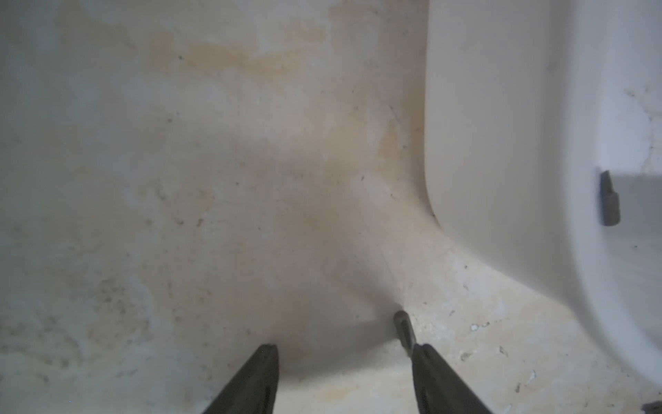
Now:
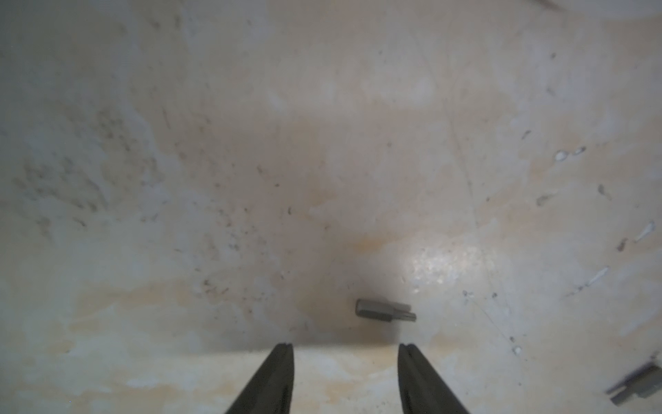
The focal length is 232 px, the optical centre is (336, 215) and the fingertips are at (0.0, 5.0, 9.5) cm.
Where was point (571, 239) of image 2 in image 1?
[485, 385]
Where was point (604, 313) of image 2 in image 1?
out of view
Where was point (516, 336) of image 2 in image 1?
out of view
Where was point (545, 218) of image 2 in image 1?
[468, 369]
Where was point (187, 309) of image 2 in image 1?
out of view
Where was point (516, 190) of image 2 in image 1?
[447, 349]
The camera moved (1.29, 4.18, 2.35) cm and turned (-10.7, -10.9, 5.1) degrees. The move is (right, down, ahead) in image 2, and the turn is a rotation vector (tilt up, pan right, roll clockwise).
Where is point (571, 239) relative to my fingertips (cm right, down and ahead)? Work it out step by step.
Match in image 1: (485, 385)
Lens distortion: small, but non-square pixels can throw off triangulation
Depth by eye ≈ 8.7 cm
Right of the camera = (x - centre x) * depth / focal length = (571 - 336) * 8.7 / 232 = 8.8 cm
Down from the camera = (y - centre y) * depth / focal length = (239 - 215) * 8.7 / 232 = 0.9 cm
Offset = (right, down, depth) - fingertips = (8.8, 0.9, 8.7) - (0.0, 5.0, 9.5) = (8.8, -4.1, -0.8) cm
Between the fingers? no
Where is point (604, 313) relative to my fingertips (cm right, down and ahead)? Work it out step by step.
Match in image 1: out of view, so can't triangulate
Depth by eye ≈ 9.7 cm
Right of the camera ≈ 11.2 cm
Down from the camera ≈ 3.8 cm
Offset = (right, down, depth) - fingertips = (11.2, 3.8, 9.7) - (0.0, 5.0, 9.5) = (11.2, -1.2, 0.2) cm
Between the fingers? no
